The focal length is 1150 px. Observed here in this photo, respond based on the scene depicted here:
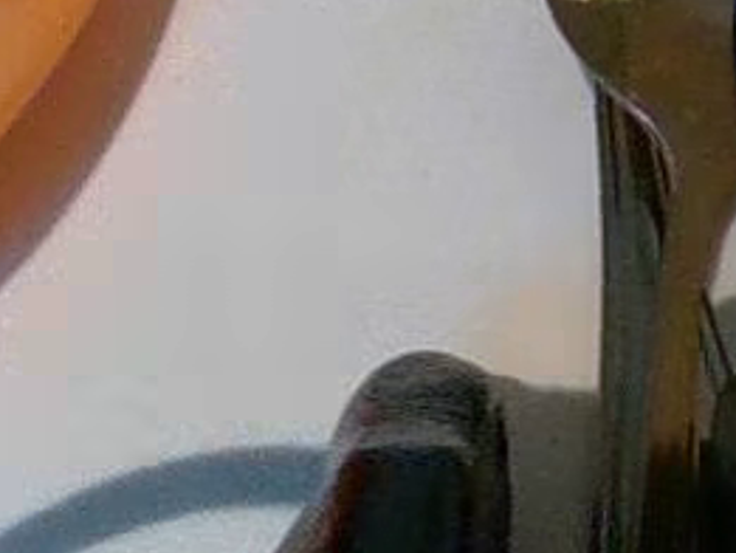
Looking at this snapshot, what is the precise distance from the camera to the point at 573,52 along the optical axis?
13.5cm

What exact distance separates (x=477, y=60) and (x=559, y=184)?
0.075 feet

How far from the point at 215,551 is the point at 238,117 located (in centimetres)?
5.7

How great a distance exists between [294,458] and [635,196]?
0.046 m

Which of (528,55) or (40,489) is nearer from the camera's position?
(40,489)

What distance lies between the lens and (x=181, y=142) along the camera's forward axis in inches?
5.59

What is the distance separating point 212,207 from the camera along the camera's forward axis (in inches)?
5.30

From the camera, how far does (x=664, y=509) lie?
0.104 meters

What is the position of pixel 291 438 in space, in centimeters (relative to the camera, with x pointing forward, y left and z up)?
(11.4, 0.7, -1.6)

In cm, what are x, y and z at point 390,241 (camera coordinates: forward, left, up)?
(12.6, -0.3, 0.4)

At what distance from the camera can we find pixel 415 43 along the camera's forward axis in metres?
0.144

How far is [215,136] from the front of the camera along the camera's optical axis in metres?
0.141

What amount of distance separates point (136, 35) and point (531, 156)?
0.058 metres

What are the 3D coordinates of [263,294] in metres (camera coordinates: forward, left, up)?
(0.126, 0.011, -0.002)

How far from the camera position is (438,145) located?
133 millimetres

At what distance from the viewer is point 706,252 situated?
0.383 ft

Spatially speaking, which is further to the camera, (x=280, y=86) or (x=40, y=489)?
(x=280, y=86)

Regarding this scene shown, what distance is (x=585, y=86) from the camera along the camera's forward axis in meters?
0.133

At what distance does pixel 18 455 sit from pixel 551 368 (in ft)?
0.177
